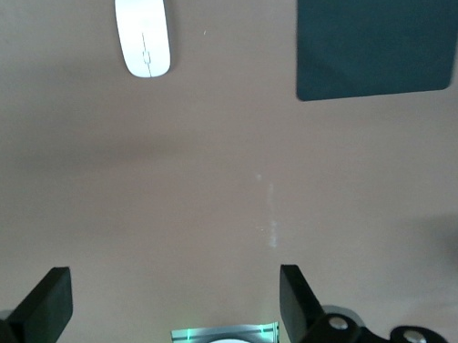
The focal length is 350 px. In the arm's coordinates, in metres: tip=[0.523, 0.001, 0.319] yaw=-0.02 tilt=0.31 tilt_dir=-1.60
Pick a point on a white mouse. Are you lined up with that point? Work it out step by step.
White mouse: at (140, 18)
Where the gripper would land: (191, 89)
Offset right in the image ≈ -0.058 m
Offset up in the image ≈ 0.092 m
Image right, in the arm's axes = (cos(yaw), sin(yaw)) = (cos(-0.02), sin(-0.02)) = (1.000, -0.020)
Image up, in the arm's axes = (-sin(yaw), cos(yaw)) = (0.020, 1.000)
Move = offset right * image right + offset up * image up = -0.058 * (1.000, -0.020) + 0.092 * (0.020, 1.000) = (-0.056, 0.093) m
Goal = tip + move = (0.523, 0.001) + (-0.056, 0.093) = (0.467, 0.094) m
Length of the move = sqrt((-0.056)^2 + 0.093^2) = 0.109 m
Lined up (within 0.02 m)? 0.109 >= 0.02, so no
